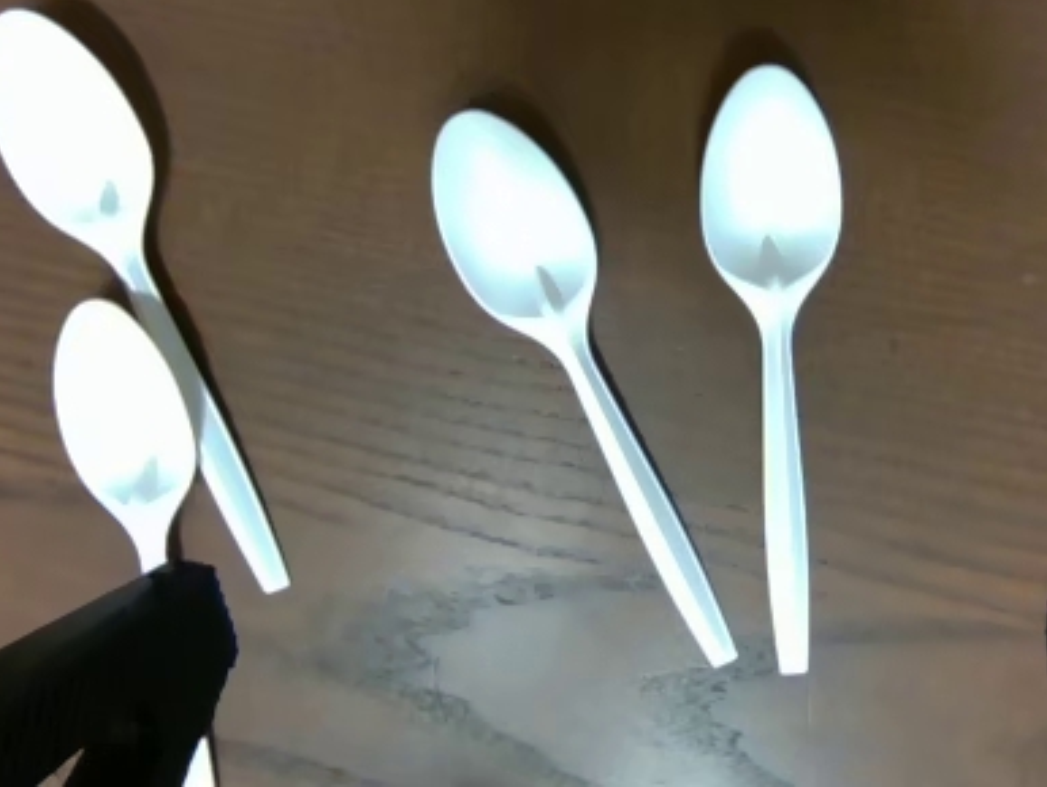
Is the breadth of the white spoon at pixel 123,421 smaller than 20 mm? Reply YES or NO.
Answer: NO
